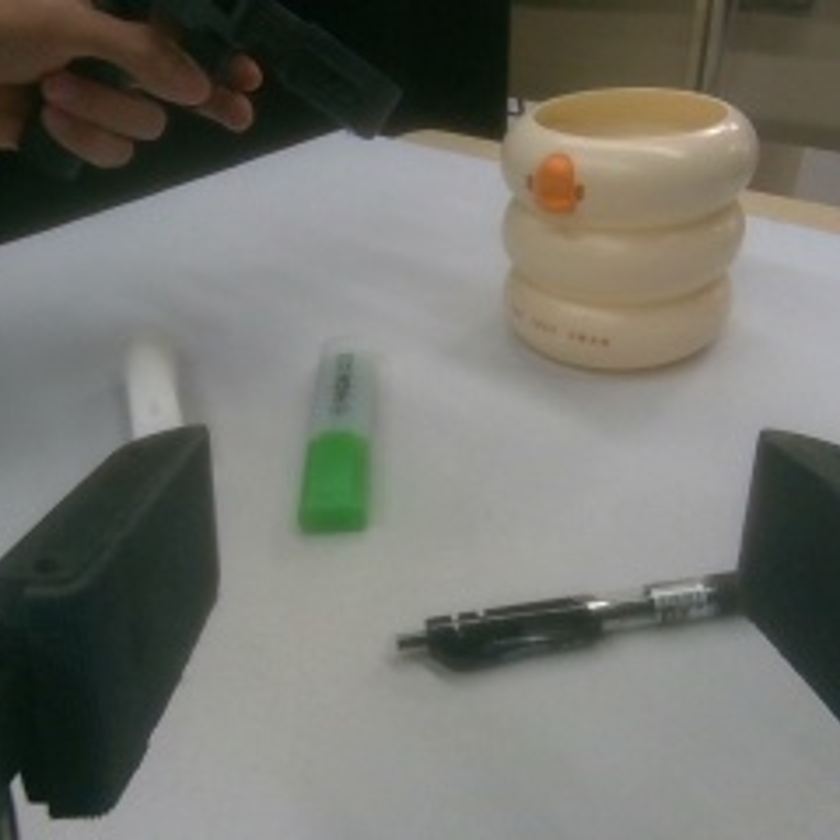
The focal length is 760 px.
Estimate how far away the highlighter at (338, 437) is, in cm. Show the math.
Physical span ≈ 2.3 cm
Edge pixels: (309, 437), (368, 439)
Apparent span = √((368 − 309)² + (439 − 437)²) = 59 px
Distance = focal length × physical span / apparent span = 760 × 2.3 / 59 = 29.6 cm
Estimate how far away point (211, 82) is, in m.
0.319
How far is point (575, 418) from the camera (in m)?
0.311
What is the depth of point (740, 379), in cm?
32.4
